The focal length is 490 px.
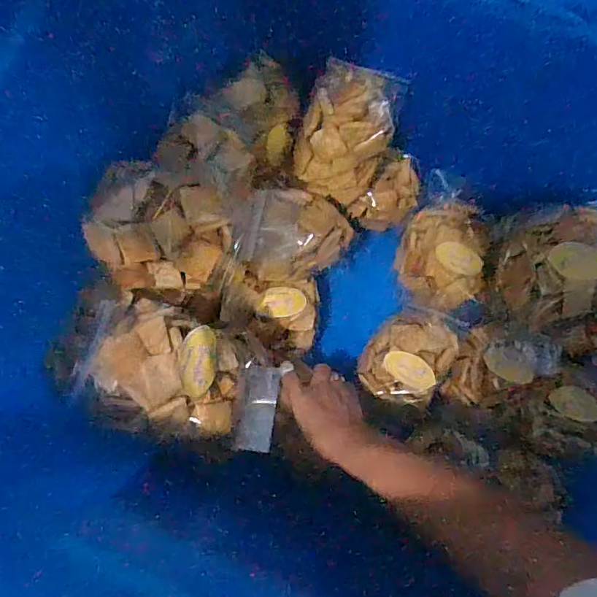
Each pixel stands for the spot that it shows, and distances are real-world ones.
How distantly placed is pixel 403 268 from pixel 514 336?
16.4 centimetres

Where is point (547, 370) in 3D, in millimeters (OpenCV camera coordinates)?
(309, 89, 604)

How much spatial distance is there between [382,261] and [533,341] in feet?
0.72

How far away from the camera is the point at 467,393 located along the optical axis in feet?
2.04

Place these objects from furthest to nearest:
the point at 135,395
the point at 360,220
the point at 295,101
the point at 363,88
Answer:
1. the point at 360,220
2. the point at 295,101
3. the point at 363,88
4. the point at 135,395

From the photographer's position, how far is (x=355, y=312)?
0.69m

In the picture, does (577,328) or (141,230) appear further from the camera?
(577,328)

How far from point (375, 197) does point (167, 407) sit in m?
0.39

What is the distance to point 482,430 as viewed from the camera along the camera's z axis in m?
0.61

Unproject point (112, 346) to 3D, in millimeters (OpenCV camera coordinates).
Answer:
(-157, 40, 411)

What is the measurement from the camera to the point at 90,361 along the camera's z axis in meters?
0.40

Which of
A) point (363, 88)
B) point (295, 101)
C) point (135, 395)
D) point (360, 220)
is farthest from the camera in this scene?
point (360, 220)

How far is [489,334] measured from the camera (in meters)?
0.62

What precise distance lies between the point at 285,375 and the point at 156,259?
0.691ft

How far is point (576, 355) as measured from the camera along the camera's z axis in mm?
599

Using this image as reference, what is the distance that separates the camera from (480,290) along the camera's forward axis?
24.75 inches

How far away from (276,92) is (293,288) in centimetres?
23.4

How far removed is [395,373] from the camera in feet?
2.00

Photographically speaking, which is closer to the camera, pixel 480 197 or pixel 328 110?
pixel 328 110

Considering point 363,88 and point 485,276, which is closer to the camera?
point 363,88

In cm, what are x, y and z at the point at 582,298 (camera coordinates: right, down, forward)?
(33.6, 0.0, 57.7)

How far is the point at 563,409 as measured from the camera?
23.79 inches

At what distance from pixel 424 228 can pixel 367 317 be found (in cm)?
14.8
